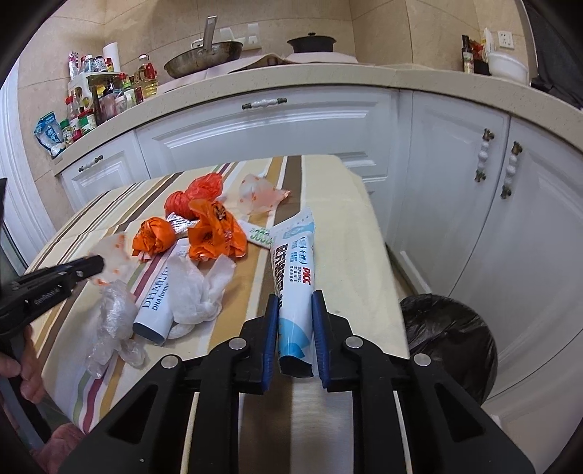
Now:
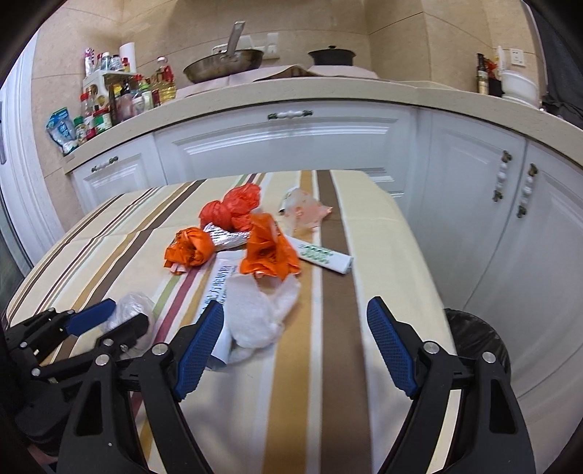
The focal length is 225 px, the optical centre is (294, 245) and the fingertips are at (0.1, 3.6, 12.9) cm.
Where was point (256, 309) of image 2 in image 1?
[184, 287]
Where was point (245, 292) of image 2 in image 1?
[177, 273]
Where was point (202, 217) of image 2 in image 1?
[166, 208]
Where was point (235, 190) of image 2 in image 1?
[199, 180]
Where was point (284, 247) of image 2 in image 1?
[222, 231]
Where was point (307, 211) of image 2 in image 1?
[260, 196]
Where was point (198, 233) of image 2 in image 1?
[158, 222]
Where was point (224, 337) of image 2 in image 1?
[165, 315]
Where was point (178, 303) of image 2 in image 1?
[141, 287]
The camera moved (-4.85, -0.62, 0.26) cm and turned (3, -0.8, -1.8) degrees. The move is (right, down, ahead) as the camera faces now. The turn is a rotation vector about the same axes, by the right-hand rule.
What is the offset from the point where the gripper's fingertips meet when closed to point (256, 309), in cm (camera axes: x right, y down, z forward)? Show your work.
Same point in image 1: (184, 287)
Lens distortion: too large to triangulate
Estimated depth ≈ 13.1 cm
Right of the camera ≈ -2.3 cm
Down from the camera ≈ 3.9 cm
From the fingertips = (right, down, depth) - fingertips = (-2.3, 3.9, 13.1) - (0.1, 3.6, 12.9) = (-2.4, 0.3, 0.2) cm
Would the fingertips close on that exact spot? maybe
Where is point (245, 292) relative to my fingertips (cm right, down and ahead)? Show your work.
Same point in image 1: (177, 273)
Lens distortion: too large to triangulate
Estimated depth ≈ 14.0 cm
Right of the camera ≈ -3.2 cm
Down from the camera ≈ 3.1 cm
From the fingertips = (right, down, depth) - fingertips = (-3.2, 3.1, 14.0) - (0.1, 3.6, 12.9) = (-3.3, -0.5, 1.1) cm
Would the fingertips close on that exact spot? maybe
